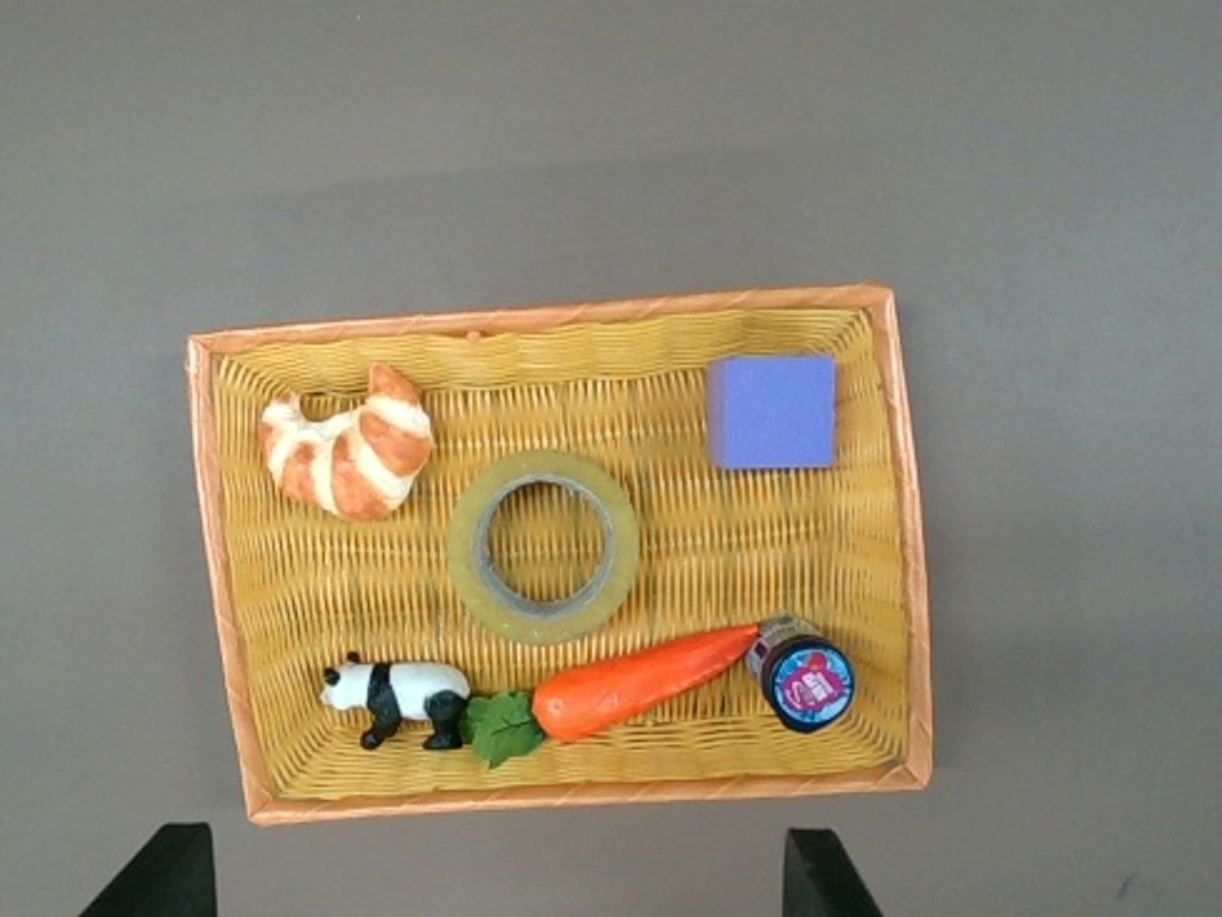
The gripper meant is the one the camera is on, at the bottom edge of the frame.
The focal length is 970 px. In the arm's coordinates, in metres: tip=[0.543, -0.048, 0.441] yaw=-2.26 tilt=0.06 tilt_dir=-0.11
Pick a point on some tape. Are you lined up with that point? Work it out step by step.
Tape: pixel (538, 623)
Spot straight below the gripper: (567, 593)
Offset right in the image ≈ -0.015 m
Offset up in the image ≈ -0.013 m
Image right, in the arm's axes = (cos(yaw), sin(yaw)) = (cos(-2.26), sin(-2.26)) = (-0.636, -0.772)
Image up, in the arm's axes = (-sin(yaw), cos(yaw)) = (0.772, -0.636)
Move = offset right · image right + offset up · image up = -0.015 · (-0.636, -0.772) + (-0.013) · (0.772, -0.636) = (0.000, 0.020) m
New position = tip + move = (0.543, -0.048) + (0.000, 0.020) = (0.543, -0.028) m
Distance to move = √(0.000² + 0.020²) = 0.02000 m
Lined up (within 0.02 m)? 0.02000 ≥ 0.02, so no
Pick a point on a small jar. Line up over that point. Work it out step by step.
Small jar: pixel (798, 670)
Spot straight below the gripper: (567, 593)
Offset right in the image ≈ 0.125 m
Offset up in the image ≈ -0.035 m
Image right, in the arm's axes = (cos(yaw), sin(yaw)) = (cos(-2.26), sin(-2.26)) = (-0.636, -0.772)
Image up, in the arm's axes = (-sin(yaw), cos(yaw)) = (0.772, -0.636)
Move = offset right · image right + offset up · image up = 0.125 · (-0.636, -0.772) + (-0.035) · (0.772, -0.636) = (-0.107, -0.074) m
New position = tip + move = (0.543, -0.048) + (-0.107, -0.074) = (0.436, -0.122) m
Distance to move = √((-0.107)² + (-0.074)²) = 0.130 m
Lined up already (within 0.02 m)? 0.130 ≥ 0.02, so no
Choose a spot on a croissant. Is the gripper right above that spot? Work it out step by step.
Croissant: pixel (356, 460)
Spot straight below the gripper: (567, 593)
Offset right in the image ≈ -0.118 m
Offset up in the image ≈ 0.082 m
Image right, in the arm's axes = (cos(yaw), sin(yaw)) = (cos(-2.26), sin(-2.26)) = (-0.636, -0.772)
Image up, in the arm's axes = (-sin(yaw), cos(yaw)) = (0.772, -0.636)
Move = offset right · image right + offset up · image up = -0.118 · (-0.636, -0.772) + 0.082 · (0.772, -0.636) = (0.138, 0.039) m
New position = tip + move = (0.543, -0.048) + (0.138, 0.039) = (0.681, -0.009) m
Distance to move = √(0.138² + 0.039²) = 0.143 m
Lined up (within 0.02 m)? 0.143 ≥ 0.02, so no
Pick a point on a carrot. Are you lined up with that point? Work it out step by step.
Carrot: pixel (598, 695)
Spot straight below the gripper: (567, 593)
Offset right in the image ≈ 0.018 m
Offset up in the image ≈ -0.059 m
Image right, in the arm's axes = (cos(yaw), sin(yaw)) = (cos(-2.26), sin(-2.26)) = (-0.636, -0.772)
Image up, in the arm's axes = (-sin(yaw), cos(yaw)) = (0.772, -0.636)
Move = offset right · image right + offset up · image up = 0.018 · (-0.636, -0.772) + (-0.059) · (0.772, -0.636) = (-0.057, 0.024) m
New position = tip + move = (0.543, -0.048) + (-0.057, 0.024) = (0.486, -0.024) m
Distance to move = √((-0.057)² + 0.024²) = 0.062 m
Lined up (within 0.02 m)? 0.062 ≥ 0.02, so no
